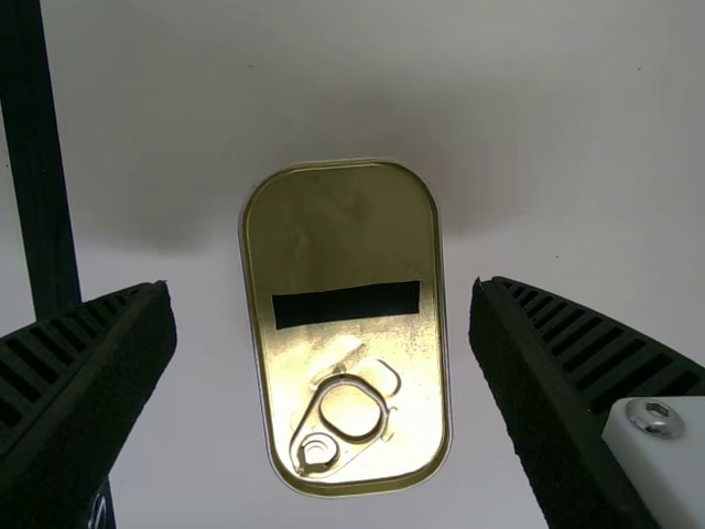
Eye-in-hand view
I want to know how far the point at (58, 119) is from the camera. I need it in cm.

around 15.8 centimeters

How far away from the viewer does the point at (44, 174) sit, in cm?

around 16.0 centimeters

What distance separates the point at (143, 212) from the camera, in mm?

around 165 millimeters

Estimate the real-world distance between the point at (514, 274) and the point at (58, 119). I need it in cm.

around 18.6 centimeters

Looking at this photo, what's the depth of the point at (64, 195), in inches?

around 6.4 inches

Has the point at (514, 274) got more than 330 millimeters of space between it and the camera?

nope

